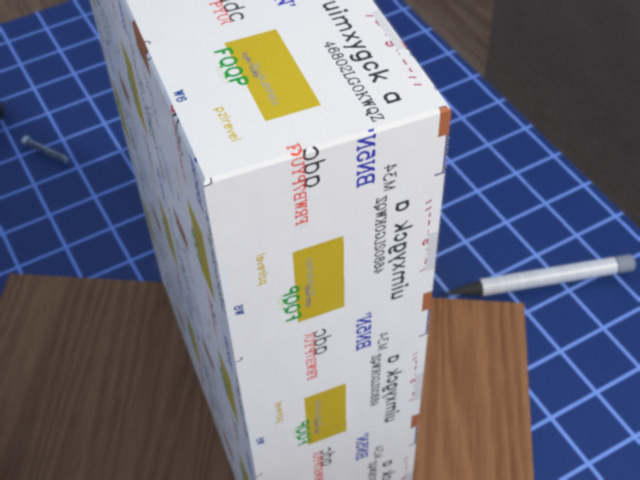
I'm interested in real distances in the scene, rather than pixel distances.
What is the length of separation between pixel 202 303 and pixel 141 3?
0.313 feet

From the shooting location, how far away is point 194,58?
22.0 cm

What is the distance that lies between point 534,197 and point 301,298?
29.9 centimetres

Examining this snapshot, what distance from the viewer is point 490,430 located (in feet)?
1.380

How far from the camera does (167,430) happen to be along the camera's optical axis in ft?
1.395

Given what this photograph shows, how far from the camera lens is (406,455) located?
33.1cm

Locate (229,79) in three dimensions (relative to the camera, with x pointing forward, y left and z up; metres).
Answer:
(0.215, 0.020, 0.036)

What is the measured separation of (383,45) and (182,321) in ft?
0.753

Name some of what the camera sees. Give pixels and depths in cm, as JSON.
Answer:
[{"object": "bolt", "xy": [44, 149], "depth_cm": 53.7}]

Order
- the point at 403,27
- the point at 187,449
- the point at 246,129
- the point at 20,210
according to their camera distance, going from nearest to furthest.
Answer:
the point at 246,129, the point at 187,449, the point at 20,210, the point at 403,27

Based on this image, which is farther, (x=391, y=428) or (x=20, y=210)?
(x=20, y=210)

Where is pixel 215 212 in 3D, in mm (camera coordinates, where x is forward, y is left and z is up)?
(203, 22, 6)

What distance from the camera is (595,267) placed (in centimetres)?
46.7

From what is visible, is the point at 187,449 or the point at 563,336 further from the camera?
the point at 563,336

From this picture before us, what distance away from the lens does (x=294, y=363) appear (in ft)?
0.849

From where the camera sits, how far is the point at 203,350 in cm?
35.0

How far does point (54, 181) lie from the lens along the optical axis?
1.730ft

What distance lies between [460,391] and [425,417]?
0.021m
